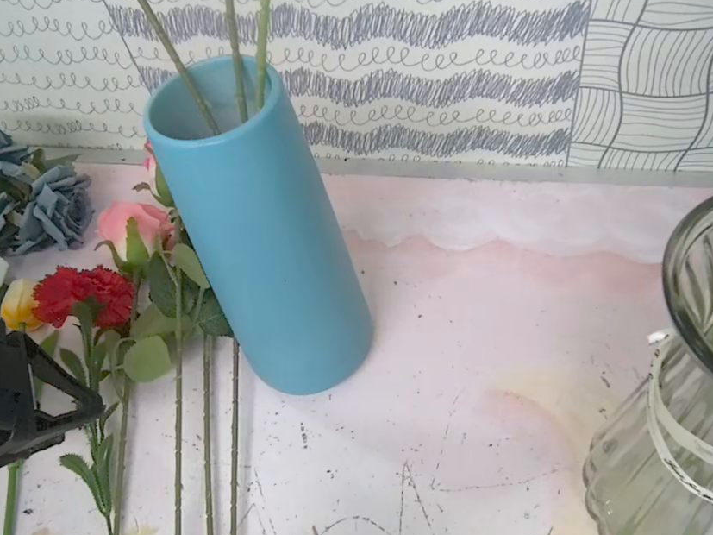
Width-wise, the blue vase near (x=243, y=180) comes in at 0.08 metres.
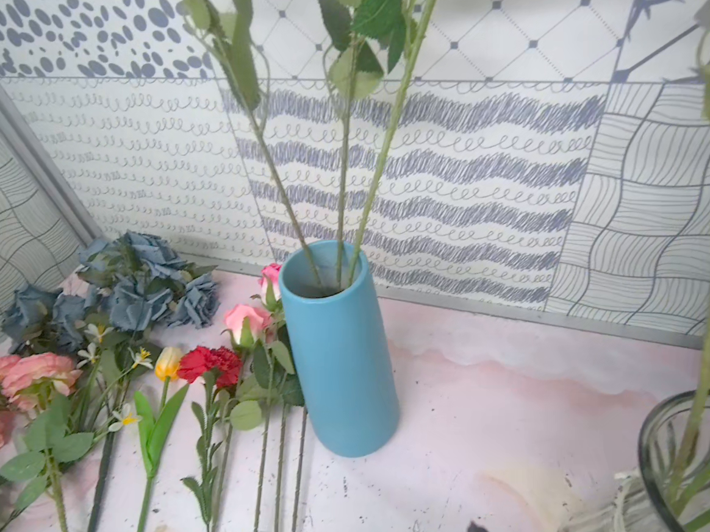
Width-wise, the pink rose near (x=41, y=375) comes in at 0.05 metres.
